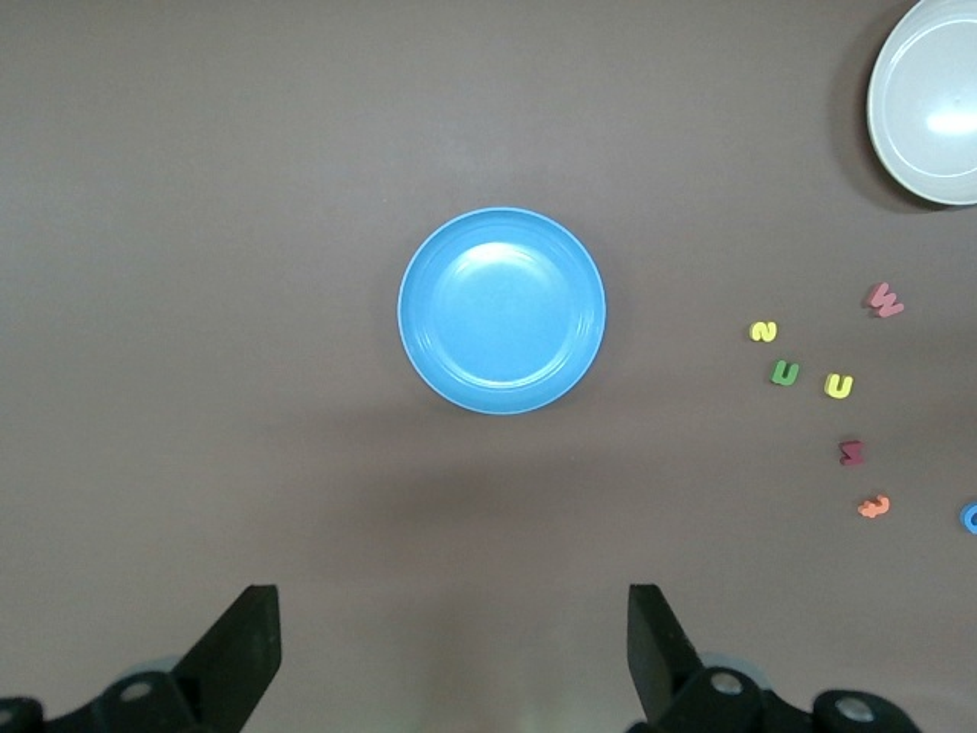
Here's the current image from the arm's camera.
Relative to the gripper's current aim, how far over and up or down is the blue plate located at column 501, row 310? 1.8 cm right, 8.6 cm up
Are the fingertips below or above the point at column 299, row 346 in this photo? below
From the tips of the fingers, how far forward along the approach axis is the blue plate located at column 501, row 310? approx. 42.9 cm
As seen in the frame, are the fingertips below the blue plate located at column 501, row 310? yes
